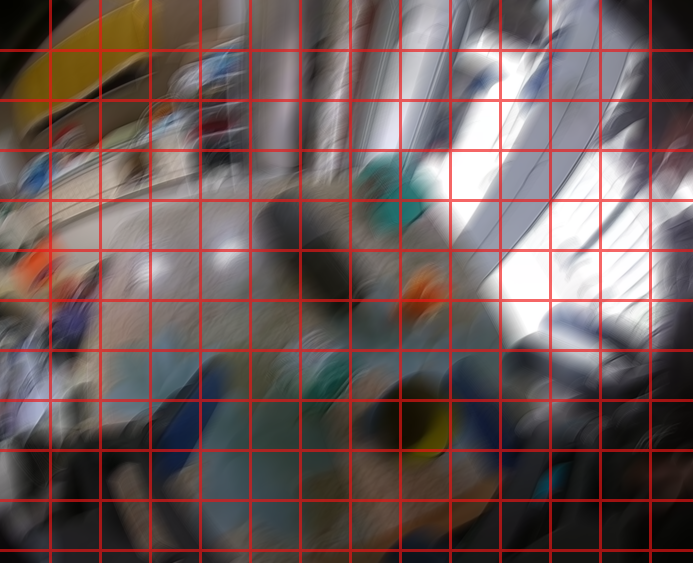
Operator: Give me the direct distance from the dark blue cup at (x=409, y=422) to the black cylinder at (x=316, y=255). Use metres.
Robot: 0.230
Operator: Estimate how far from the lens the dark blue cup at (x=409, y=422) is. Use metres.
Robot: 0.277
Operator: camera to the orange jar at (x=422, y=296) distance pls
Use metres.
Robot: 0.320
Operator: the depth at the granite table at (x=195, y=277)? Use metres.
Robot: 0.354
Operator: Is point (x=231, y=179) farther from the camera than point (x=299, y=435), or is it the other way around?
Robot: point (x=231, y=179)
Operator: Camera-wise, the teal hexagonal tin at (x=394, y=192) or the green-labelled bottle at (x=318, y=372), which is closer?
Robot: green-labelled bottle
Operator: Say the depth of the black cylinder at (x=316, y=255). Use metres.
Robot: 0.318
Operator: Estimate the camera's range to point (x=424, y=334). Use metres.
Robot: 0.360
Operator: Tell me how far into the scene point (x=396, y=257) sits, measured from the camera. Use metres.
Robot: 0.424
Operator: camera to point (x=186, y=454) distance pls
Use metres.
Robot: 0.066
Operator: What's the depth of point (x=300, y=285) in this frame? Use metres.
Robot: 0.373
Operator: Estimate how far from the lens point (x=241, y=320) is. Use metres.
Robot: 0.333
